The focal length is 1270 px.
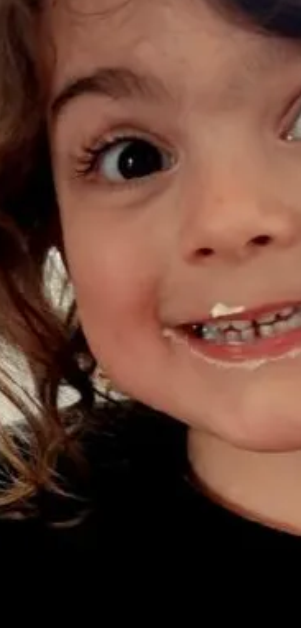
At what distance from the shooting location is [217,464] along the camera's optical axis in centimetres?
47

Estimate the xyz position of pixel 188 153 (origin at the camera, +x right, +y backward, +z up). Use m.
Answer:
(0.01, -0.38, 0.05)

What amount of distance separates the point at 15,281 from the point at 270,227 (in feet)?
0.55

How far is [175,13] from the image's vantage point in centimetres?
37

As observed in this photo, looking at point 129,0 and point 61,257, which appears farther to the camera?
point 61,257

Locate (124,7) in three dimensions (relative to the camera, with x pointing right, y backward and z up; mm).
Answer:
(-8, -383, 93)

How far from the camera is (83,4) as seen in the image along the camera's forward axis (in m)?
0.40

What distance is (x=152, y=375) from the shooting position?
0.41 m

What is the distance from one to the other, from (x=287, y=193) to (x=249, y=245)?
0.02 m

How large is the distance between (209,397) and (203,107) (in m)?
0.09

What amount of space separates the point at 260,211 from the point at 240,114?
0.03 metres

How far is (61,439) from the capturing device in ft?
1.69

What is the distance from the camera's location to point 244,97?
0.37 metres

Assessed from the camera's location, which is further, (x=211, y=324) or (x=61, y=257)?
(x=61, y=257)

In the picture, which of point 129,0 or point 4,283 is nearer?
point 129,0

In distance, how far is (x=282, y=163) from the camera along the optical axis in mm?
371

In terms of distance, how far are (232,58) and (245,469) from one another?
0.16 m

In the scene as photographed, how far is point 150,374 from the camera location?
0.41 metres

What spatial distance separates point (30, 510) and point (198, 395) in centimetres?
11

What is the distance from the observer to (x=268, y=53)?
0.37 metres

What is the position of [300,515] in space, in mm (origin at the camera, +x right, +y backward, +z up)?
(53, -447, -71)
